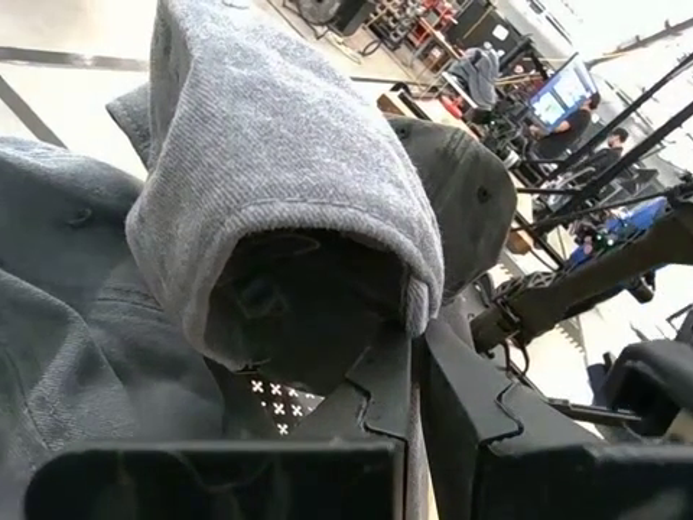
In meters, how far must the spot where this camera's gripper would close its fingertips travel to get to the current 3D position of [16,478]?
0.149

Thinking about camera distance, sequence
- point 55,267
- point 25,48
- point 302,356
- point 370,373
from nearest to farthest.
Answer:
point 370,373
point 302,356
point 55,267
point 25,48

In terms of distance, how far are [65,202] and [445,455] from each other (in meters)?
0.233

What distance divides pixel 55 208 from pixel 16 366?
8.5cm

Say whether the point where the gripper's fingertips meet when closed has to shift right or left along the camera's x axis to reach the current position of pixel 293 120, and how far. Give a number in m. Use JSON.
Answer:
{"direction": "left", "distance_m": 0.027}

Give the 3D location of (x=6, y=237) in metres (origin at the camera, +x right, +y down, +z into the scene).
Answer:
(-0.157, -0.010, 0.222)

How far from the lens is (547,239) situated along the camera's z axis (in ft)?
6.477

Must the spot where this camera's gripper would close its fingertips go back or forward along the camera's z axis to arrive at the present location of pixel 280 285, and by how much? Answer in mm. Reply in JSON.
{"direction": "forward", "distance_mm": 34}

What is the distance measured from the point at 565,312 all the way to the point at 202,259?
64.1 cm

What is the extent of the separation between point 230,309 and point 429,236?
0.070 meters

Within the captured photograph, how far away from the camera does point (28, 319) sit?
19.2cm

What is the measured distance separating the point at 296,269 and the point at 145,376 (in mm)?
118

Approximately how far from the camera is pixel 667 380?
0.571ft

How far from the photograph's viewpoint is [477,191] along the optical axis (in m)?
0.283

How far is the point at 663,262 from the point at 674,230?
43 mm

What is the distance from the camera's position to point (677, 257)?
492 mm

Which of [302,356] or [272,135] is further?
[302,356]

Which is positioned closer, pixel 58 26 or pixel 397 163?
pixel 397 163

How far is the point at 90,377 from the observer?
19.6 centimetres

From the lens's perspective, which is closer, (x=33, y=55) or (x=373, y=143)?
(x=373, y=143)

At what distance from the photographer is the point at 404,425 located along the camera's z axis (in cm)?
5.9

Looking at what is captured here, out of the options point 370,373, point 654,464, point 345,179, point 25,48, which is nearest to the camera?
point 654,464

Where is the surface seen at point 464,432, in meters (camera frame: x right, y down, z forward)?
(0.016, 0.023, 0.063)

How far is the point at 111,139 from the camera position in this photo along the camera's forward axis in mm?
1890

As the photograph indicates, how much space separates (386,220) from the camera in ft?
0.318

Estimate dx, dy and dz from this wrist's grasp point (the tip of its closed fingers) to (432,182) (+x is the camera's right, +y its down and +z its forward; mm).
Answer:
(36, -65, 165)

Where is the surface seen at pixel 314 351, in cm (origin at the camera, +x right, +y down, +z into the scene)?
(-1.0, 2.8, 14.5)
